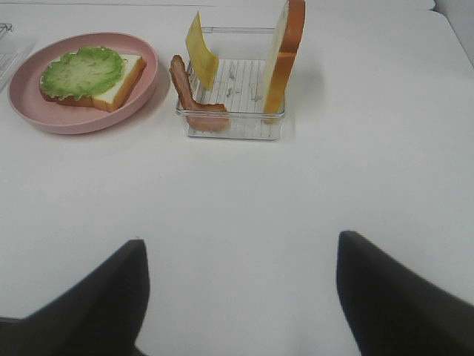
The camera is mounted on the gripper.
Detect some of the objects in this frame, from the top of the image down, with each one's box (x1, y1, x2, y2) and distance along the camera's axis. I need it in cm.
1. bread slice: [263, 0, 305, 113]; 40.2 cm
2. yellow cheese slice: [186, 12, 218, 90]; 53.9 cm
3. pink plate: [9, 33, 158, 134]; 52.0 cm
4. green lettuce leaf: [40, 46, 124, 100]; 52.8 cm
5. bread slice: [41, 54, 146, 112]; 49.5 cm
6. bacon strip: [170, 55, 229, 132]; 44.5 cm

